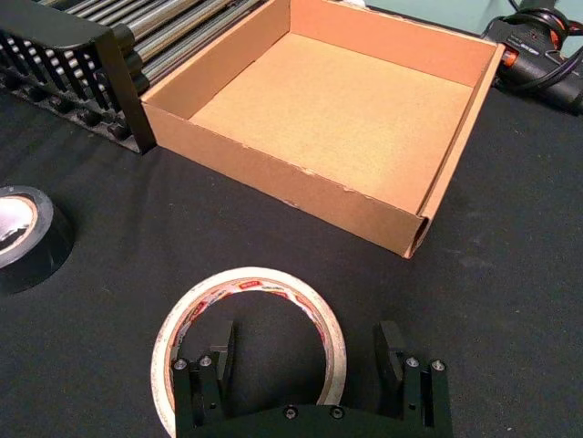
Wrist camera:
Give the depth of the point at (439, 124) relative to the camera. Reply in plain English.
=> Relative to the camera, the point at (439, 124) sits at a depth of 28.0 centimeters.
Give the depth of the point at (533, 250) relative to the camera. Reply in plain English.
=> Relative to the camera, the point at (533, 250) sits at a depth of 21.4 centimeters.
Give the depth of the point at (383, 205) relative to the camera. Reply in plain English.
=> Relative to the camera, the point at (383, 205) sits at a depth of 18.7 centimeters.
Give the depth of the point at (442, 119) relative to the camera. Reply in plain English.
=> Relative to the camera, the point at (442, 119) sits at a depth of 28.3 centimeters.
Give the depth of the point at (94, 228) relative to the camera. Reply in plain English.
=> Relative to the camera, the point at (94, 228) sits at a depth of 22.4 centimeters.
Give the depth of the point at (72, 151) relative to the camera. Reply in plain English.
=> Relative to the camera, the point at (72, 151) sits at a depth of 26.4 centimeters.
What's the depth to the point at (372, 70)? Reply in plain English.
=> The z-distance from the camera to the point at (372, 70) is 32.3 centimeters.
